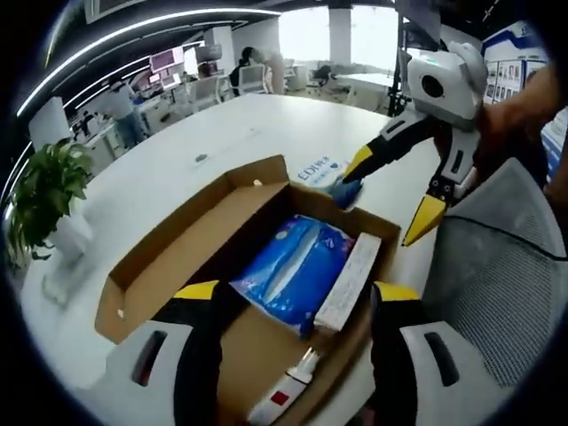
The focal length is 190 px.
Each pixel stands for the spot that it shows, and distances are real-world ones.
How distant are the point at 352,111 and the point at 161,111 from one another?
9.541 ft

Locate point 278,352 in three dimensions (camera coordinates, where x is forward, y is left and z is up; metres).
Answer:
(0.170, 0.016, -0.169)

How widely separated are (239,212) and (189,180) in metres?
0.254

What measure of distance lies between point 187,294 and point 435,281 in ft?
1.006

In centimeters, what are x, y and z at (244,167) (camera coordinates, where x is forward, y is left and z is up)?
(30.4, 7.9, 6.5)

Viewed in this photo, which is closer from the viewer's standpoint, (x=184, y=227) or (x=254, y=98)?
(x=184, y=227)

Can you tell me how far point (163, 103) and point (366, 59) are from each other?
451.7cm

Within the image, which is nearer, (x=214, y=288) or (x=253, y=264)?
(x=214, y=288)

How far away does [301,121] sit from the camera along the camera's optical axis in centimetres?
63.5

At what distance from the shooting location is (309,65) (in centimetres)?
399.1

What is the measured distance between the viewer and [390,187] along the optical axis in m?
0.361

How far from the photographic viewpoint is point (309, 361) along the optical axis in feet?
0.482

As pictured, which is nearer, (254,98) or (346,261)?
(346,261)

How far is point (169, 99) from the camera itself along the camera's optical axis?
226.3cm

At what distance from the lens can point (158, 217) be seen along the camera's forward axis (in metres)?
0.330

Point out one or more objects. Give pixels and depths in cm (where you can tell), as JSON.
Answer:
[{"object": "small white tube", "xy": [286, 395]}, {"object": "brown cardboard shoe box", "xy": [168, 256], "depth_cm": 23.0}, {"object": "long white carton", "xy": [348, 282], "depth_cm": 17.3}, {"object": "potted green plant", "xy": [44, 200]}, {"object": "blue soft pack", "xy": [293, 271], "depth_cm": 19.0}]

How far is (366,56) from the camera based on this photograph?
3.281m

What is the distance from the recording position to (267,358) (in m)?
0.164
